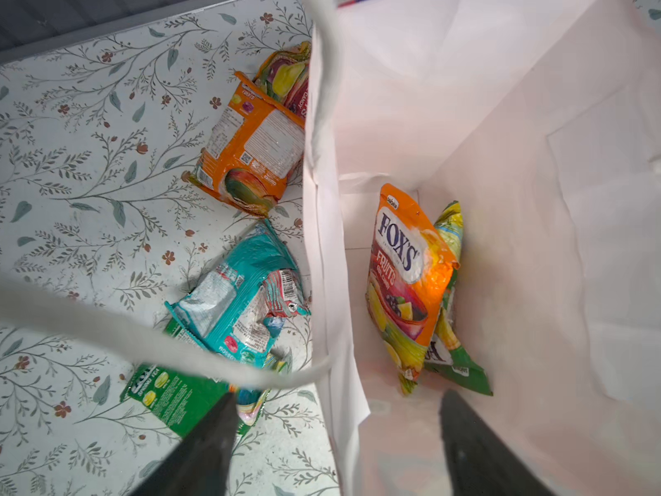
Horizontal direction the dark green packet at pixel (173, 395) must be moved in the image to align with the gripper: right.
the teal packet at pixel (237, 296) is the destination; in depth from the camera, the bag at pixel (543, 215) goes farther
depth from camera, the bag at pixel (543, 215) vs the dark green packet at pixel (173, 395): closer
